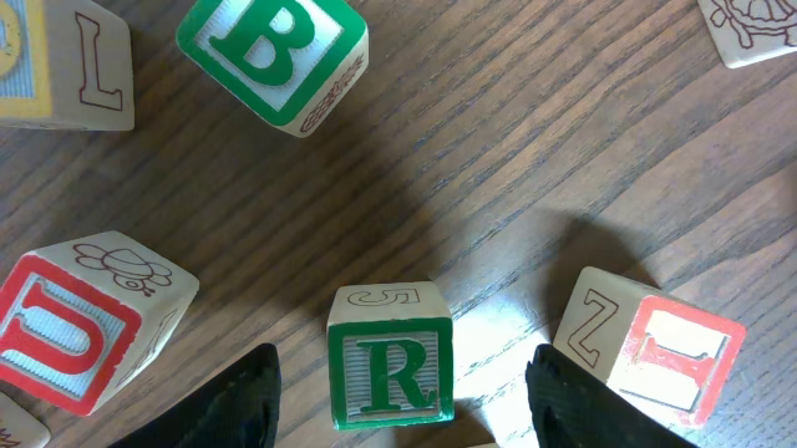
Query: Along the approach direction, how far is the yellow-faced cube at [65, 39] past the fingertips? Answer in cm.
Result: 2.4cm.
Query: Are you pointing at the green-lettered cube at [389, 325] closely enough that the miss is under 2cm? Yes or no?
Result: Yes.
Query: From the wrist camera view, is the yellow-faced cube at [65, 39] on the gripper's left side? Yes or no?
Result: Yes.
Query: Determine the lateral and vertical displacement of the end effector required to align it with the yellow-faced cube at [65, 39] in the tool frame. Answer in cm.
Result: Left by 7.2cm / up by 7.0cm.
